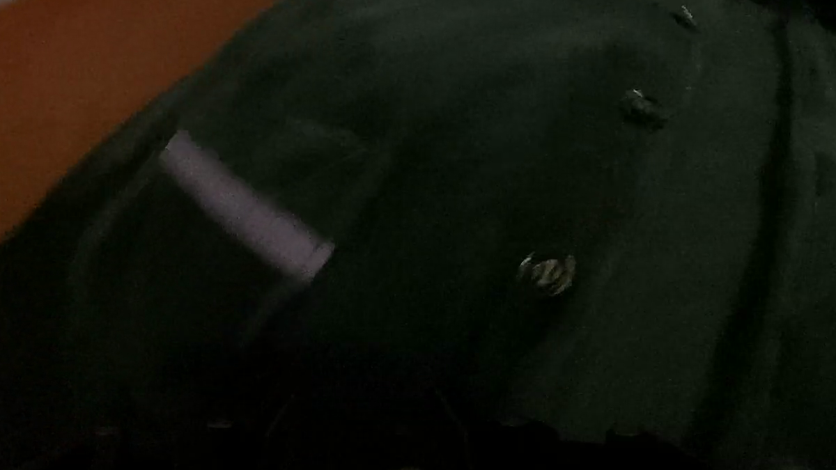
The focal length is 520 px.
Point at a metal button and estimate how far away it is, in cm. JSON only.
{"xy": [551, 276], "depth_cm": 13.3}
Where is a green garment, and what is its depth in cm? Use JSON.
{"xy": [717, 101], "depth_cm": 15.8}
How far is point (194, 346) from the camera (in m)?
0.150
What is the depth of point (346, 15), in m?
0.234
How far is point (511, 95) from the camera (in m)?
0.176
